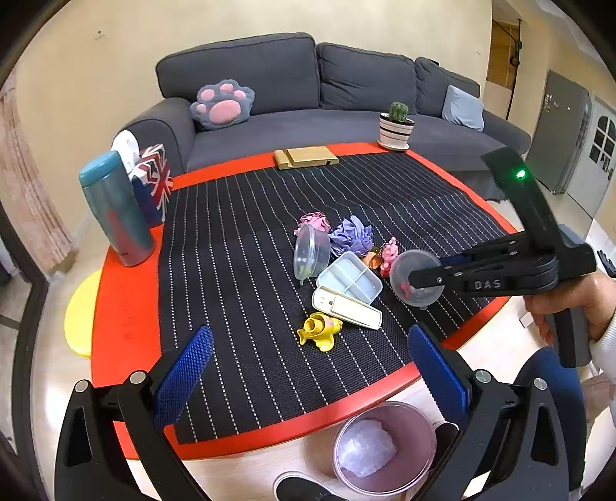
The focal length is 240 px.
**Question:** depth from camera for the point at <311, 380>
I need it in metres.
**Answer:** 0.19

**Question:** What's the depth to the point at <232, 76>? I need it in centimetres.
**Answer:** 78

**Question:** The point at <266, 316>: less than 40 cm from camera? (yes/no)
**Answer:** yes

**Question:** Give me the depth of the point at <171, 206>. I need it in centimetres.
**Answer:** 37

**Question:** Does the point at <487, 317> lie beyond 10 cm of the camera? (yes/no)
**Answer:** yes

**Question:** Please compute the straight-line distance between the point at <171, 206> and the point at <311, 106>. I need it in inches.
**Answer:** 41

